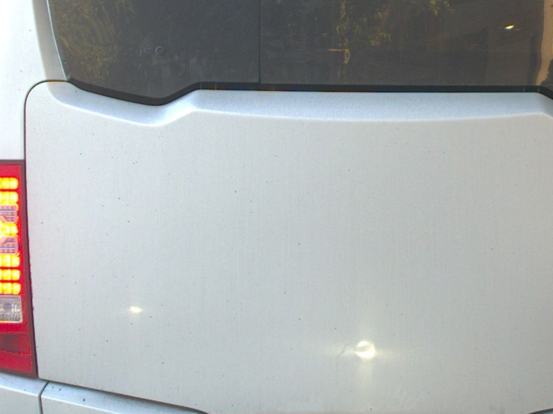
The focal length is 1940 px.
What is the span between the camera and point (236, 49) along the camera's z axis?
6075mm

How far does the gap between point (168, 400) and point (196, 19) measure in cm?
119

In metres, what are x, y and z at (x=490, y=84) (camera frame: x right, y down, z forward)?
(0.67, -0.38, 6.08)

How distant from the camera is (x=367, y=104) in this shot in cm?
610

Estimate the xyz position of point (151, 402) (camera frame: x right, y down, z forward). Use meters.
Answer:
(-0.39, 0.61, 6.07)

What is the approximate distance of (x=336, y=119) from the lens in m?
6.06

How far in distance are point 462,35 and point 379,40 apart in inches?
10.3

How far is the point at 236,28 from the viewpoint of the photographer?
6.05 metres

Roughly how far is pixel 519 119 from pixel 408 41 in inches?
16.6

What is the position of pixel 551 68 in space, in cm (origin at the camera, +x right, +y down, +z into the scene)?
(86, -43, 605)

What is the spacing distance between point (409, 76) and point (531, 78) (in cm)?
38

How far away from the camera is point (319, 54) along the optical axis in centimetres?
602

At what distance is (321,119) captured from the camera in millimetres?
6067

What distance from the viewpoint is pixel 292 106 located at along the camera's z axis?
610 cm

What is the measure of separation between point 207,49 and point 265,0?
242 mm

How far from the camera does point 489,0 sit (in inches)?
240

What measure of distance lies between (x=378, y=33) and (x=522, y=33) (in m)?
0.45

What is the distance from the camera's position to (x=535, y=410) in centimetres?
608
